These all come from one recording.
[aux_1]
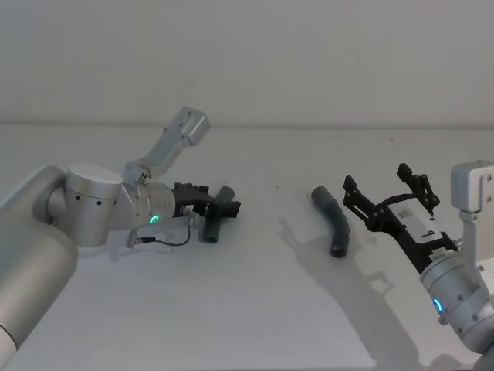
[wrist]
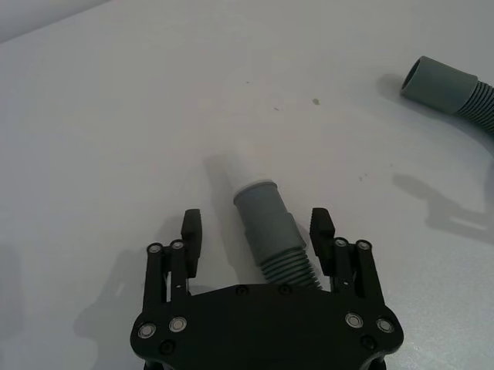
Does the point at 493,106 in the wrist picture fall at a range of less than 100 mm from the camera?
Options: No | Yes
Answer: No
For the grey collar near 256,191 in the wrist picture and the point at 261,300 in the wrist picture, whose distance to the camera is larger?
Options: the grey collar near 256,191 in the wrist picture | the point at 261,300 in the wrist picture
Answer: the grey collar near 256,191 in the wrist picture
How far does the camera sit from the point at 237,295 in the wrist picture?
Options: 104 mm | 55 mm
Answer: 104 mm
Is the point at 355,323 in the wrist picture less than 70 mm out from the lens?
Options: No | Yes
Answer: No
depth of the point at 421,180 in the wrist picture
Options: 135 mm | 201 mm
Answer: 201 mm
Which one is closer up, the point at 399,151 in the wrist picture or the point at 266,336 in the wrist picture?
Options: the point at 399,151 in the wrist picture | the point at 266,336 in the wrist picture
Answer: the point at 266,336 in the wrist picture
